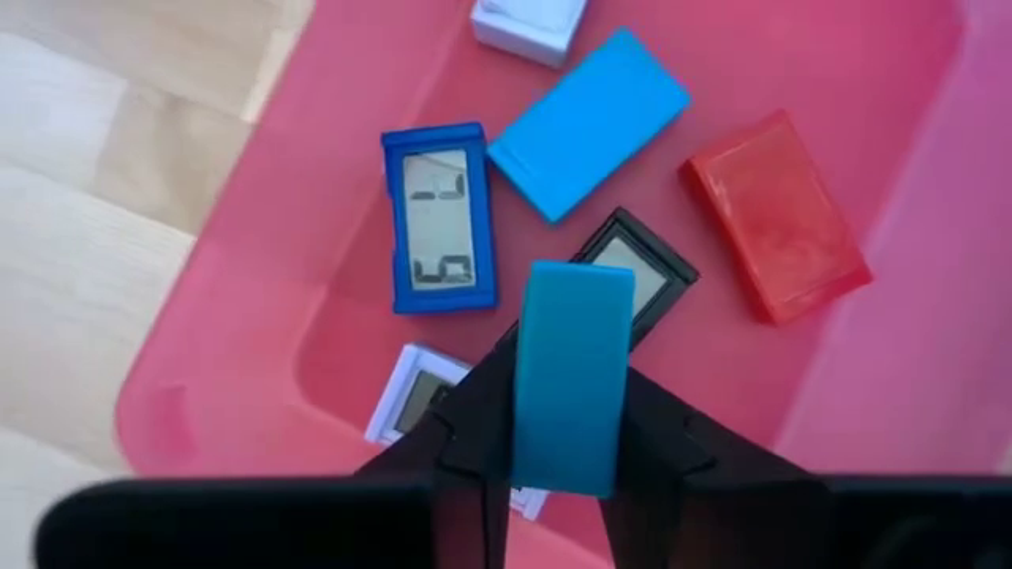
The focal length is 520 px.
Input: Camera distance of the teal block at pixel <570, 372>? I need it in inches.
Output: I'd estimate 3.0 inches.
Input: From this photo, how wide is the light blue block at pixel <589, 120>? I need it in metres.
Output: Best guess: 0.034 metres.
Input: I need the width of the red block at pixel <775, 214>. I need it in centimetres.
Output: Something like 3.5 centimetres.
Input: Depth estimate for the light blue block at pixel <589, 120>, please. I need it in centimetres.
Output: 16.8 centimetres, roughly.
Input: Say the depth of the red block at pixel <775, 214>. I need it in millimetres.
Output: It's roughly 163 millimetres from the lens.
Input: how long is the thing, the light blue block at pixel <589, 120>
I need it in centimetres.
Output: About 6.2 centimetres.
